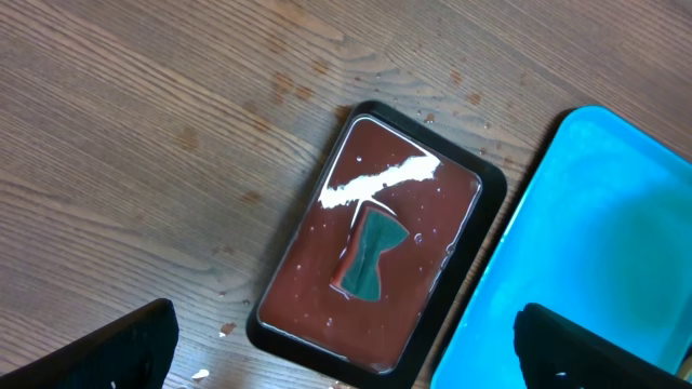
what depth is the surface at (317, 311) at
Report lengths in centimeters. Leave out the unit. 38.2
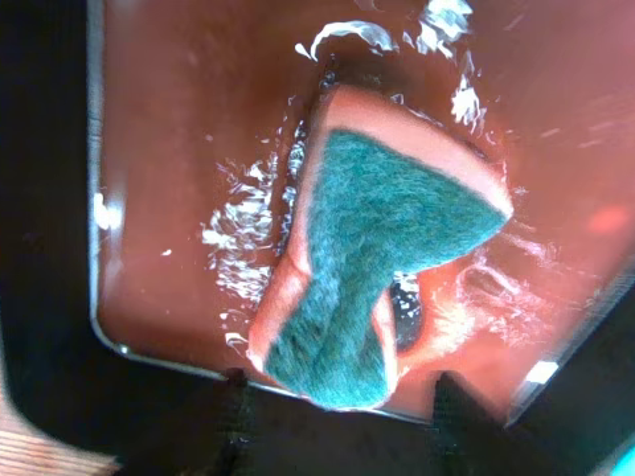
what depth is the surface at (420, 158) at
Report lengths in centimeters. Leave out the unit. 9.3
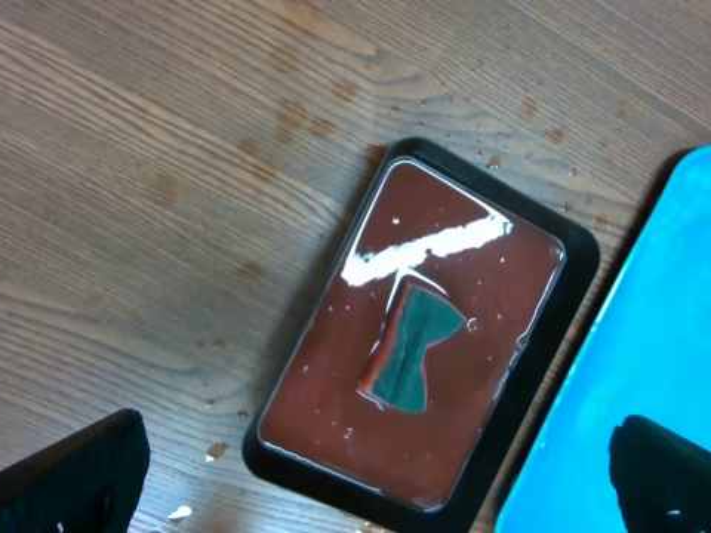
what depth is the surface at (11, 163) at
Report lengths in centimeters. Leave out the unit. 35.2
